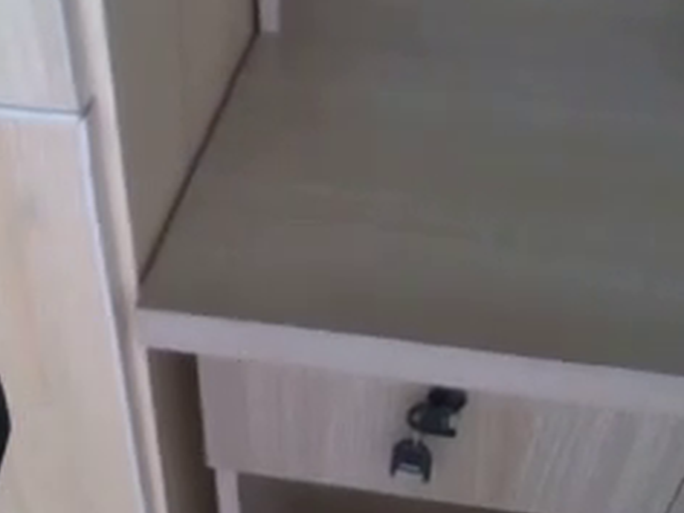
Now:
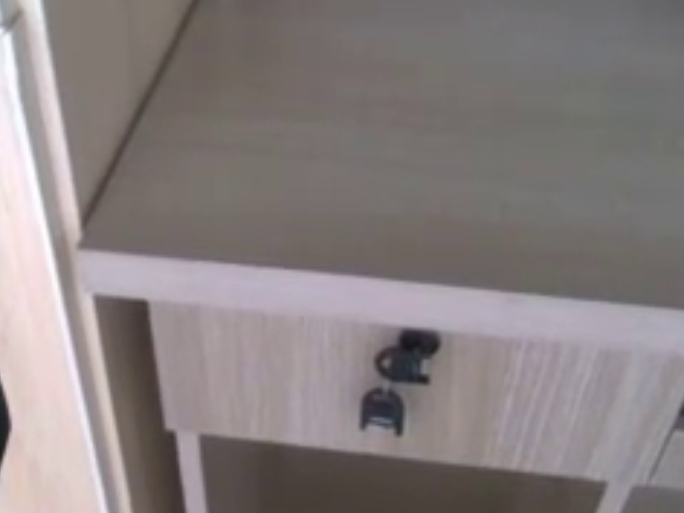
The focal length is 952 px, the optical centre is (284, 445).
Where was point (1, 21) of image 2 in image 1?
[77, 110]
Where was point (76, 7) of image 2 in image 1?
[142, 91]
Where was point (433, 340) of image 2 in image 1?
[460, 397]
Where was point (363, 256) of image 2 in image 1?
[398, 321]
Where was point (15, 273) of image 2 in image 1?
[77, 328]
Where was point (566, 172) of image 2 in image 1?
[588, 240]
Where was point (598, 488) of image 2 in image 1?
out of view
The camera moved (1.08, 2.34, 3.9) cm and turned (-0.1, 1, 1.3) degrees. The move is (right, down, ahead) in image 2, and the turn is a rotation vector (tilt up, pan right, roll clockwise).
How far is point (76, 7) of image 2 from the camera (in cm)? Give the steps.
In image 1: (142, 91)
Lens distortion: small
Corrected for the turn = (142, 91) rotated by (0.1, -1, -1.3) degrees = (117, 92)
Disparity in y = 92 - 7 = 85 px
Pixels from centre = 92 - 445 = -353 px
Depth = (focal length · move down - pixels from centre · move ahead) / disparity = (952 · 2.34 - (-353) · 3.9) / 85 = (2227.68 - (-1376.7)) / 85 = 3604.38 / 85 = 42.4 cm
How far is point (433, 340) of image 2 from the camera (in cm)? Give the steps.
In image 1: (460, 397)
Lens distortion: small
Corrected for the turn = (460, 397) rotated by (0.1, -1, -1.3) degrees = (442, 392)
Disparity in y = 392 - 340 = 52 px
Pixels from centre = 392 - 445 = -53 px
Depth = (focal length · move down - pixels from centre · move ahead) / disparity = (952 · 2.34 - (-53) · 3.9) / 52 = (2227.68 - (-206.7)) / 52 = 2434.38 / 52 = 46.8 cm
